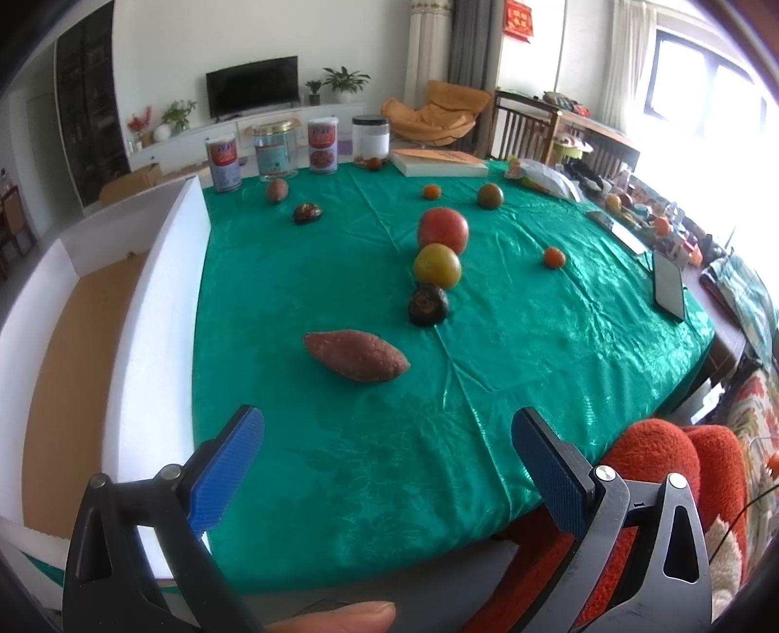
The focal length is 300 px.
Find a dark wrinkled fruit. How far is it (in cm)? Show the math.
Position in the image: (428, 306)
Edges: (428, 284), (428, 325)
Apparent span = 325 − 284 = 41 px
Physical span ≈ 4.1 cm
Depth = focal length × physical span ÷ apparent span = 300 × 4.1 ÷ 41 = 30.0 cm
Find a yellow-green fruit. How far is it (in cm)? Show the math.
Position in the image: (436, 264)
Edges: (416, 258), (461, 271)
Apparent span = √((461 − 416)² + (271 − 258)²) = 47 px
Physical span ≈ 5.0 cm
Depth = focal length × physical span ÷ apparent span = 300 × 5.0 ÷ 47 = 31.9 cm
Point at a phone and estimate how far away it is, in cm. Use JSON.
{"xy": [626, 238], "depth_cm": 49.5}
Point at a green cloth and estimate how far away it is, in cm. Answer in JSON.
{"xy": [366, 480], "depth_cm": 19.7}
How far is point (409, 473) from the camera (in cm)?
20.2
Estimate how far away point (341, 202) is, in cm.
48.2
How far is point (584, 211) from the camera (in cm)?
57.3
